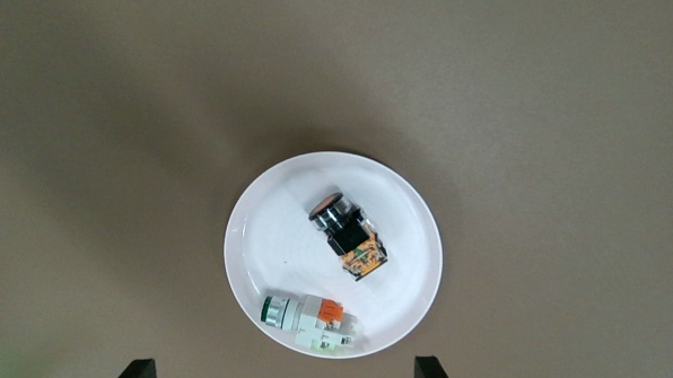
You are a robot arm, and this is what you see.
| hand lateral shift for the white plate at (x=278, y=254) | 1.9 centimetres to the left |
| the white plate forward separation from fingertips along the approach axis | 22.6 centimetres |
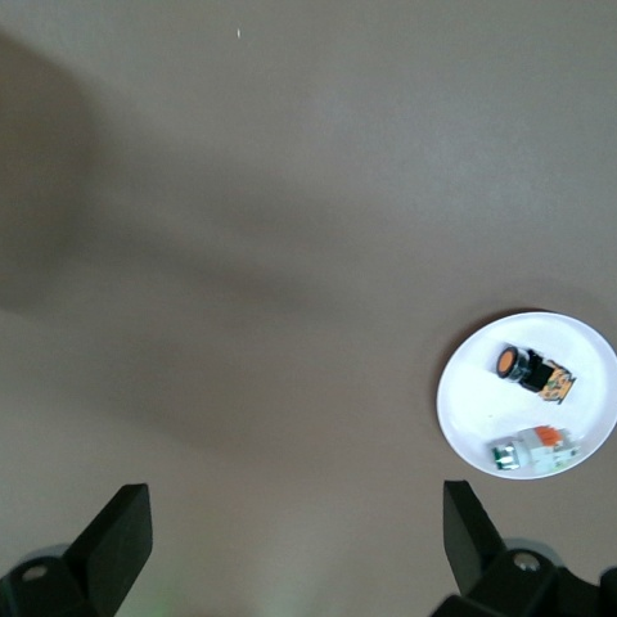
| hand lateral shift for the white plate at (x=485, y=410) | 17.8 centimetres to the right |
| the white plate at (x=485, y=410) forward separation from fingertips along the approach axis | 35.0 centimetres |
